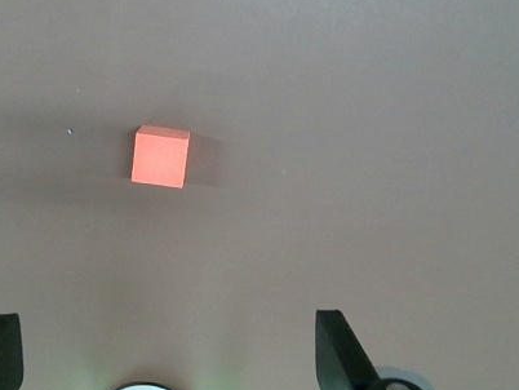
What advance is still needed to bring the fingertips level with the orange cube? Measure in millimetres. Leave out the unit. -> 430
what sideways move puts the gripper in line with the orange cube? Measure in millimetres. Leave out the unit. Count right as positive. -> -34
